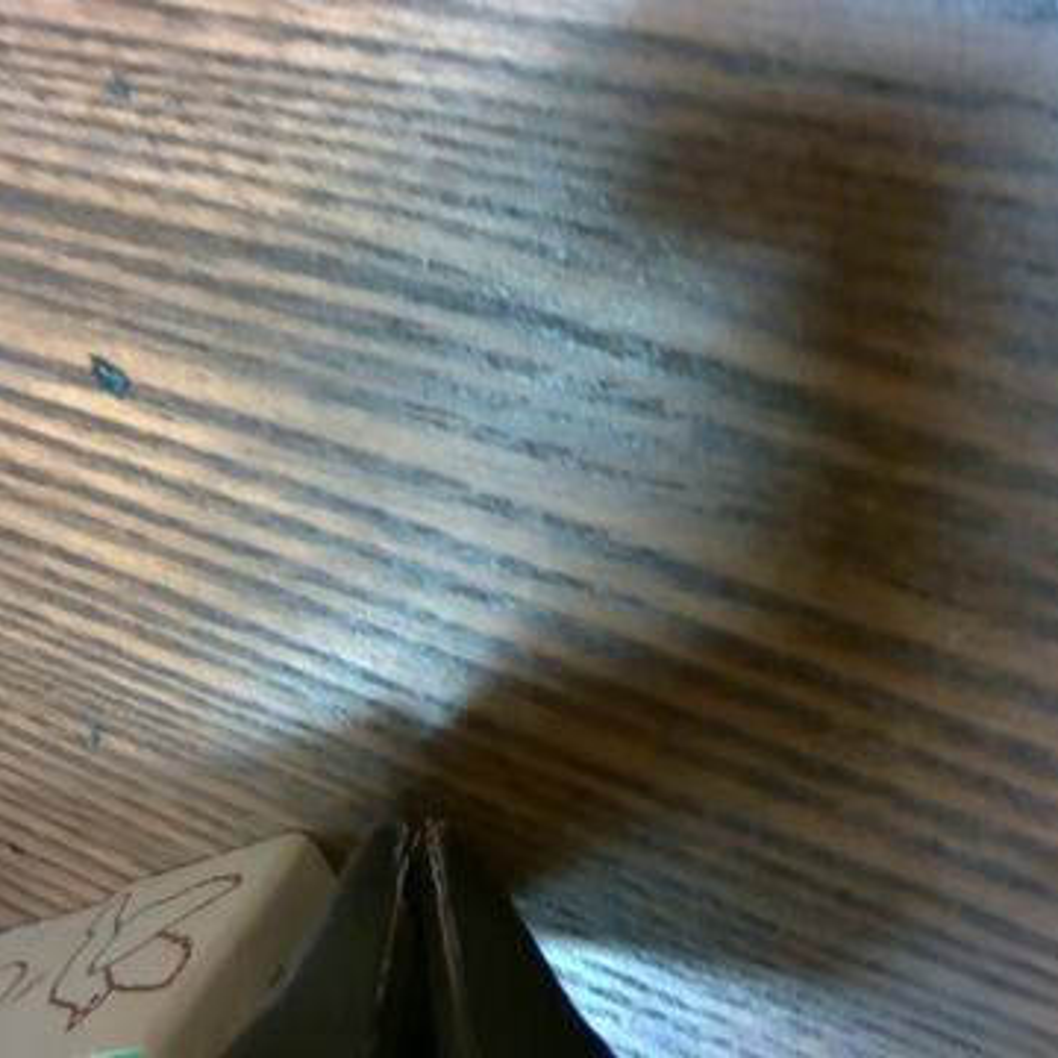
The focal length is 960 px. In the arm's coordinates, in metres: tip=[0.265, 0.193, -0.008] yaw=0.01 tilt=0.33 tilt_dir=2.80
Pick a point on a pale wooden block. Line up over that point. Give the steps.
Pale wooden block: pixel (216, 953)
Going straight down, the gripper lands at: (419, 855)
Gap right in the image ≈ -0.015 m
Gap up in the image ≈ -0.003 m
Image right, in the arm's axes = (cos(yaw), sin(yaw)) = (cos(0.01), sin(0.01)) = (1.000, 0.010)
Image up, in the arm's axes = (-sin(yaw), cos(yaw)) = (-0.010, 1.000)
Move = gap right × image right + gap up × image up = -0.015 × (1.000, 0.010) + (-0.003) × (-0.010, 1.000) = (-0.015, -0.003) m
Goal = tip + move = (0.265, 0.193) + (-0.015, -0.003) = (0.250, 0.190) m
Length of the move = √((-0.015)² + (-0.003)²) = 0.015 m
Lined up already (within 0.02 m)? 0.015 < 0.02, so yes
